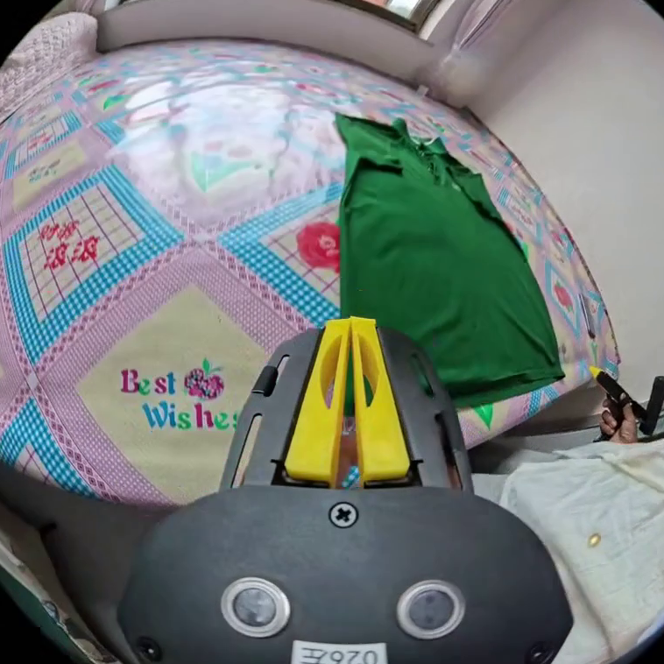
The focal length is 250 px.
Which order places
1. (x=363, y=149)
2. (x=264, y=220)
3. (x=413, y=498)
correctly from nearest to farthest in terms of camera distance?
(x=413, y=498)
(x=264, y=220)
(x=363, y=149)

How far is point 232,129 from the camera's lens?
0.455 m

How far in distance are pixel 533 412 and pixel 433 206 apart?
568mm

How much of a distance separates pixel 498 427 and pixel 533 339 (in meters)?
0.295

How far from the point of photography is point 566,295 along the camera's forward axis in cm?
73.3

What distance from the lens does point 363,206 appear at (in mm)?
459

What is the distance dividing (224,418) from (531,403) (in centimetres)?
61.0

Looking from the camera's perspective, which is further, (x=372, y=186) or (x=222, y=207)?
(x=372, y=186)

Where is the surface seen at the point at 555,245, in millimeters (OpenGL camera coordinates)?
(1144, 446, -898)

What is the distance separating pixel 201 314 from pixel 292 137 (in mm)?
506

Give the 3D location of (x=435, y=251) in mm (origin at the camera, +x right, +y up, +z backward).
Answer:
(222, 173, -487)

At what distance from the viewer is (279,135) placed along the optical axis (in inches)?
19.28

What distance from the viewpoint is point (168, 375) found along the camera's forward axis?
260 millimetres

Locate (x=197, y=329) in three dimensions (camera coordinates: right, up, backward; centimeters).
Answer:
(-17.0, 0.2, -28.8)

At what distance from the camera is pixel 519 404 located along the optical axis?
1.395 feet

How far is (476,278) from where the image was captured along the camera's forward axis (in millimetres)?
510

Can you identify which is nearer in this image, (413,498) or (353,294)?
(413,498)

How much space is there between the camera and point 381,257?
426 millimetres

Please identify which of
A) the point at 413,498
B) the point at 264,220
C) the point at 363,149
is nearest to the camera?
the point at 413,498

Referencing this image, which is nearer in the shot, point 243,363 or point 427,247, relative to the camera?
point 243,363

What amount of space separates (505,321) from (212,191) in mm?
673

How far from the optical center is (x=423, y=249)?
1.562ft

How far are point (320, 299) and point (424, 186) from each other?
0.511 meters
